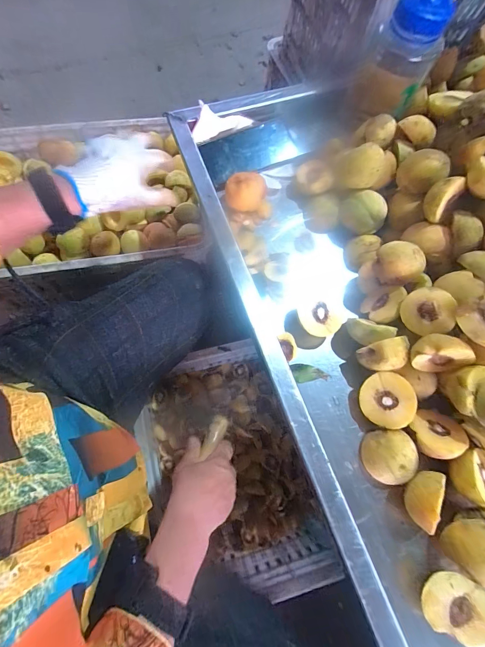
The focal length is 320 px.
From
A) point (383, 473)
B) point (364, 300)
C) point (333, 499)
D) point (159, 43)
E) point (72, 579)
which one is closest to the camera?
point (72, 579)

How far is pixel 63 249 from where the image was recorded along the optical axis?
1.899ft

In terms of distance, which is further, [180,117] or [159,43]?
[159,43]

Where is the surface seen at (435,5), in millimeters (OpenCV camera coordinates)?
(230, -383, 368)

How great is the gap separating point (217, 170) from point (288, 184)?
0.392 feet

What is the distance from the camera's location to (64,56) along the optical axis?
115.3 centimetres

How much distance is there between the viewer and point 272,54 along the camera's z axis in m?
0.826

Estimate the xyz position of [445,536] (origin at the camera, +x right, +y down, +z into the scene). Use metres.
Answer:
(0.214, 0.222, 0.376)

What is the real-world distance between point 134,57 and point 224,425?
63.69 inches

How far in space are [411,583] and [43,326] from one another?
521mm

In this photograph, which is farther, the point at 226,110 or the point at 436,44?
the point at 226,110

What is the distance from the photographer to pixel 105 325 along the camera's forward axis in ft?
1.328

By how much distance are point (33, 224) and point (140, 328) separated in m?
0.173

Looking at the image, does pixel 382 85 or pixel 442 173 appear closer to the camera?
pixel 442 173

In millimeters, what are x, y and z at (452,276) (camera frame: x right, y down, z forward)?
(260, -62, 412)

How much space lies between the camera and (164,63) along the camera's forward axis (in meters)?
1.211

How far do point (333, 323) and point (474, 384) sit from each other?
159 millimetres

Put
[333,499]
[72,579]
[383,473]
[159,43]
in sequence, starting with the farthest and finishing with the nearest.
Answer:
1. [159,43]
2. [383,473]
3. [333,499]
4. [72,579]

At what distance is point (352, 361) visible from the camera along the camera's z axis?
17.35 inches

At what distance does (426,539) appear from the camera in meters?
0.394

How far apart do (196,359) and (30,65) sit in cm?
143.2

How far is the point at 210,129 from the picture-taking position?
491mm

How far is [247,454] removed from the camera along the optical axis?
59.9 centimetres
